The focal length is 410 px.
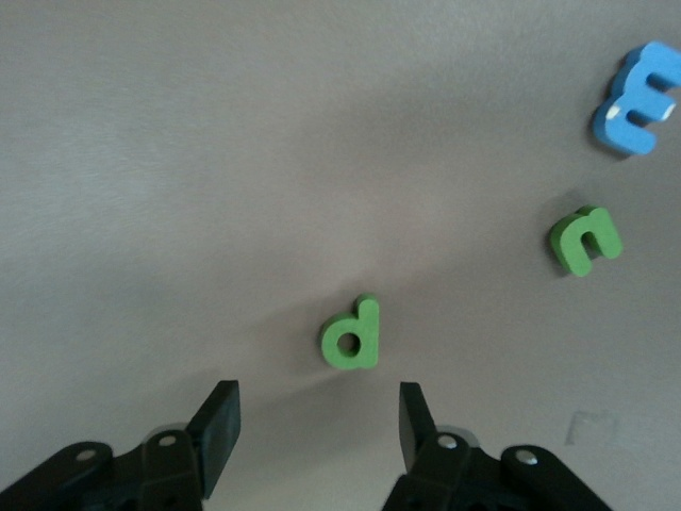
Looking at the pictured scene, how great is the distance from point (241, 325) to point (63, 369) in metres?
0.081

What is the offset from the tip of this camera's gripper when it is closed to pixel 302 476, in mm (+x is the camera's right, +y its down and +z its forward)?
(-10, 44, 37)

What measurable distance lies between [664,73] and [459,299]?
11.3 centimetres

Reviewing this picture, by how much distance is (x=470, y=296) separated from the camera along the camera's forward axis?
0.180m

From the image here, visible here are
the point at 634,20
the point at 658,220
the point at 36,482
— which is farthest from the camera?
the point at 658,220

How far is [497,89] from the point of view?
15.7 centimetres

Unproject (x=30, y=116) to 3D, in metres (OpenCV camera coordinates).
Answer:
(-0.116, -0.053, 0.152)

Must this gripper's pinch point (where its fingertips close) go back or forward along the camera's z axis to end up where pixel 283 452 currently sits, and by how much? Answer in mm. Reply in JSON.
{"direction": "forward", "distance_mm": 33}

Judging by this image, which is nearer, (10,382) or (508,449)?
(508,449)

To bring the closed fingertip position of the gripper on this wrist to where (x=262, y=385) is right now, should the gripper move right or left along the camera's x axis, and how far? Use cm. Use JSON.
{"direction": "left", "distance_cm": 2.7}

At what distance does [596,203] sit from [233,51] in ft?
0.515

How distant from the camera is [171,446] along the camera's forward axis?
11.1 cm

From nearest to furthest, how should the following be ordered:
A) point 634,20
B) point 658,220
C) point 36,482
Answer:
point 36,482
point 634,20
point 658,220

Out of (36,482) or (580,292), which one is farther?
(580,292)

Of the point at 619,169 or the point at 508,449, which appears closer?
the point at 508,449

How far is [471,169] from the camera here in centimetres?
16.5

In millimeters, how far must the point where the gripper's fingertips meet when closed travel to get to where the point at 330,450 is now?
45

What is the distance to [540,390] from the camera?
0.640 ft

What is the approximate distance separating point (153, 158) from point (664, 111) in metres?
0.195

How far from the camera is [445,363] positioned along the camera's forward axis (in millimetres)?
188

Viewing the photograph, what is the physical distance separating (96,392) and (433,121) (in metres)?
0.186

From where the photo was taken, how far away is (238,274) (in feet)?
0.565

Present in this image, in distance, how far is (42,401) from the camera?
0.602 ft

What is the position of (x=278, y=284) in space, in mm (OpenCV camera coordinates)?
(-28, 10, 174)

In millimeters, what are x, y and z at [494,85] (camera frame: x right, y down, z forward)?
(58, -67, 157)

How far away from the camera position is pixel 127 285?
0.171 metres

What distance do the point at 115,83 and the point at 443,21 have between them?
122 mm
